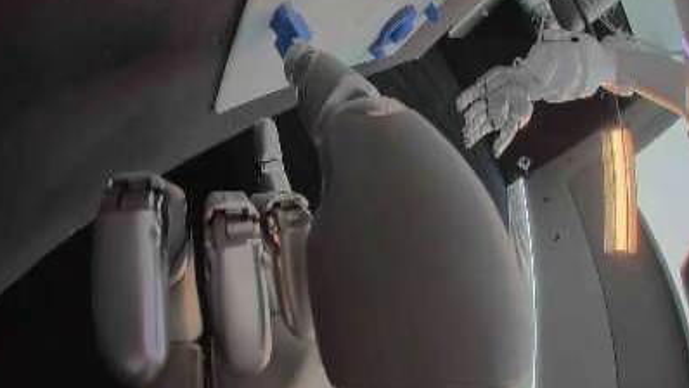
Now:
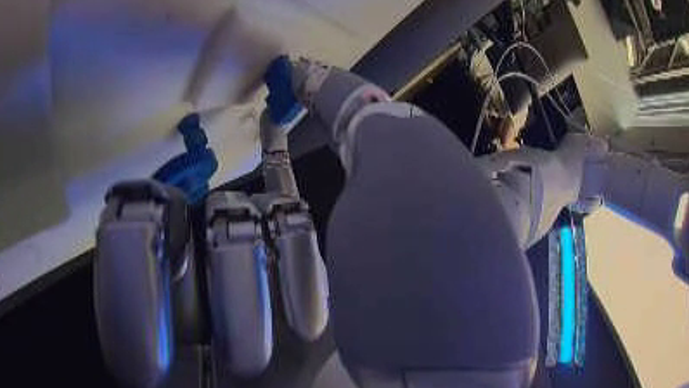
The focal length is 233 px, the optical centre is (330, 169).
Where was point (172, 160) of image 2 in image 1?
[399, 12]
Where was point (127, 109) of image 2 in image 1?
out of view
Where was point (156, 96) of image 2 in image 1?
out of view
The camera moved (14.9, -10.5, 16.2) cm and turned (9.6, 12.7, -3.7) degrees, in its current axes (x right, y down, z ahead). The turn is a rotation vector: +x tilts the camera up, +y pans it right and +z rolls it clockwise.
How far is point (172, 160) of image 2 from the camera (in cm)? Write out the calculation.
Same point in image 1: (399, 12)
Lens distortion: too large to triangulate
Estimated depth ≈ 14.5 cm
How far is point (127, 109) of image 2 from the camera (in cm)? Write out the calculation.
Same point in image 1: out of view, so can't triangulate
Estimated depth ≈ 7.9 cm
